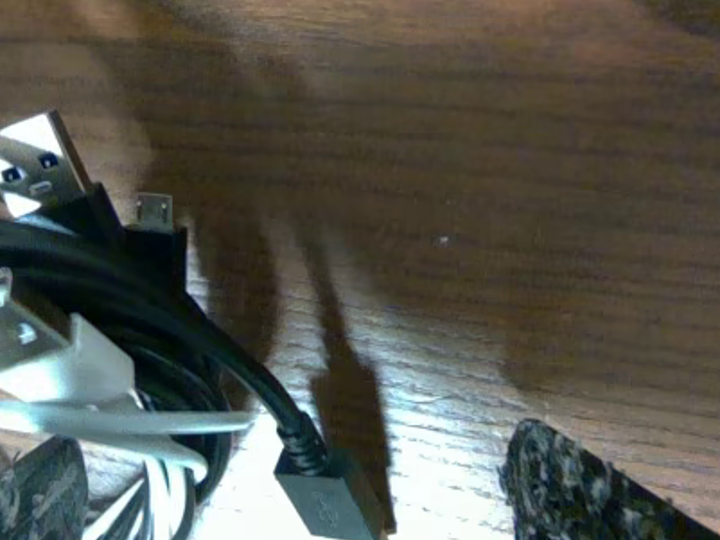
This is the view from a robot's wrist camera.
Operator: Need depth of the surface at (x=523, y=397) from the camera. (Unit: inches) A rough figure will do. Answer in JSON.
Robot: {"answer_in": 5}
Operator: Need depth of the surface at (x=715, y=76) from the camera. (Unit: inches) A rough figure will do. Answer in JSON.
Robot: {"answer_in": 4}
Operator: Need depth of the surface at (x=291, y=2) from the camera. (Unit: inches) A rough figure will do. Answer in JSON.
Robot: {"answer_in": 4}
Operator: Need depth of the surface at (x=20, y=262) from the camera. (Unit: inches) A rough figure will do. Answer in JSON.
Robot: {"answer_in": 3}
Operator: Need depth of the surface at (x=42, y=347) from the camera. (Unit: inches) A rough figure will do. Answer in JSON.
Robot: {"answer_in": 3}
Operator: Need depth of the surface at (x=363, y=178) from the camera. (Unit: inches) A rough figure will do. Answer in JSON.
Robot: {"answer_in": 4}
